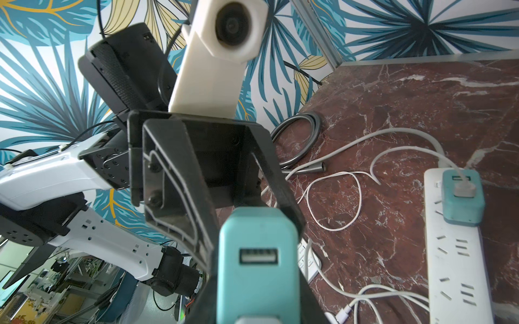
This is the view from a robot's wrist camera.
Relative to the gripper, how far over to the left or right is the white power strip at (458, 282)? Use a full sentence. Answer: The sideways correction needed to align the end effector with the white power strip at (458, 282) is 20.0 centimeters to the right.
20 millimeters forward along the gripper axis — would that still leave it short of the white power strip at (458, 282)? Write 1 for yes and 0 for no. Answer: 1
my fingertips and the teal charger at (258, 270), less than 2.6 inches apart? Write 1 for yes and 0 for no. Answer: 1
